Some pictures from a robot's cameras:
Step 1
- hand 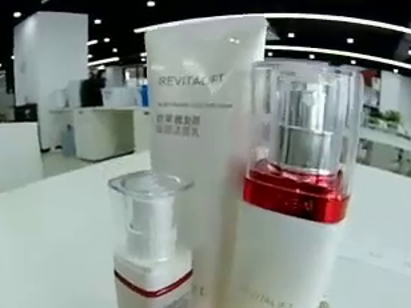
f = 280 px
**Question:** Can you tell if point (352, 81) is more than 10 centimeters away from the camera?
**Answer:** no

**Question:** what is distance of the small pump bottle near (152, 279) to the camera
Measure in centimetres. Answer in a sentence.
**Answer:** It's about 9.6 centimeters away.

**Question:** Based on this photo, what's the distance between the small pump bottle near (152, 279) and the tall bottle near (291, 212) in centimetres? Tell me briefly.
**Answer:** Around 5.6 centimeters, point to point.

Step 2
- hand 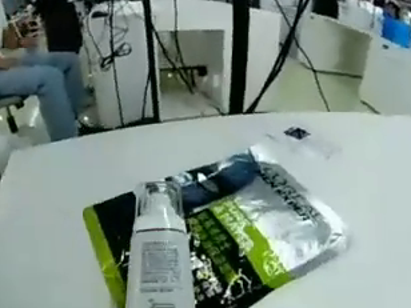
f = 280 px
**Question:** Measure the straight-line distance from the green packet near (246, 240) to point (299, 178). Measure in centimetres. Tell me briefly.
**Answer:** Straight line: 8.9 centimeters.

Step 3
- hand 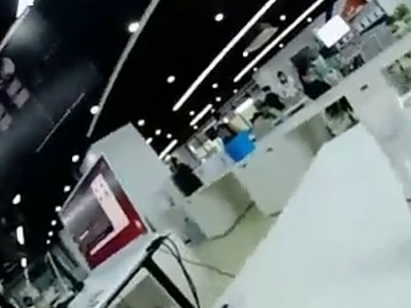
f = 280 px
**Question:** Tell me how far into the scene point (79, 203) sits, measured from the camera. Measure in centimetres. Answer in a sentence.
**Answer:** It's about 74.3 centimeters away.

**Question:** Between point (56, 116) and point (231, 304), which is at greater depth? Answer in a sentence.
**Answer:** Point (56, 116) is deeper.

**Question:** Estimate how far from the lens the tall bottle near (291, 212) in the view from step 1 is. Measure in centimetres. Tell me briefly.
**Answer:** 8.5 centimeters.

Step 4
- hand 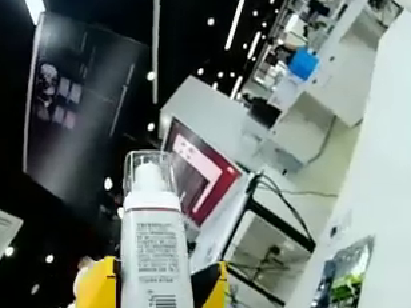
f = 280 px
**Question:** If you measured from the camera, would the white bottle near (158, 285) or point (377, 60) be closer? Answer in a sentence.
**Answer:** The white bottle near (158, 285) is closer to the camera.

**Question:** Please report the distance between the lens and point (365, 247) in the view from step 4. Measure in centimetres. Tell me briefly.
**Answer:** 36.1 centimeters.

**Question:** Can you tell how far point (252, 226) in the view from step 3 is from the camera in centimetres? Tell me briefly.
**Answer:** Approximately 342.9 centimeters.

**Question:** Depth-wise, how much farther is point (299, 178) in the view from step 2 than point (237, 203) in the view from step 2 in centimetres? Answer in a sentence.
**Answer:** The gap is 3.7 centimeters.

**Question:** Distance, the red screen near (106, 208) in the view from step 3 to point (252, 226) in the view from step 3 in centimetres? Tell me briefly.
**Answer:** Approximately 297.6 centimeters.

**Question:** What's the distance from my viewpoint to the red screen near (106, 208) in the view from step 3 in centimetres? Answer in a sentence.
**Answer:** It's roughly 67.8 centimeters from the lens.

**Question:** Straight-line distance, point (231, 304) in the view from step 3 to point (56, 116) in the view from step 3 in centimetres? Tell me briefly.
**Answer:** Approximately 57.4 centimeters.

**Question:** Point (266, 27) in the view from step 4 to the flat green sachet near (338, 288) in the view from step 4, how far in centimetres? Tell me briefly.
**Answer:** Straight line: 597.8 centimeters.

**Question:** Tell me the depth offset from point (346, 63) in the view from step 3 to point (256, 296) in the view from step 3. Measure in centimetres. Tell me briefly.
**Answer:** Just about -377.6 centimeters.

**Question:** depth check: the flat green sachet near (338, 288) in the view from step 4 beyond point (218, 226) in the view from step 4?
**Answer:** no

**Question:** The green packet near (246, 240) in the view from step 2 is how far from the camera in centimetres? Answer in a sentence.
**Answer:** That's 16.3 centimeters.

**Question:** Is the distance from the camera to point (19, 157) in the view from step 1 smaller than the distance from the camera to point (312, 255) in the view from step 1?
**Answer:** no

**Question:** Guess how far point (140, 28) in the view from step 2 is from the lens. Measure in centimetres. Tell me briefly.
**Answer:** Depth: 140.4 centimeters.

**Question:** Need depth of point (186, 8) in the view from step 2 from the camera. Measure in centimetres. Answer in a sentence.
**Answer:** I'd estimate 157.8 centimeters.

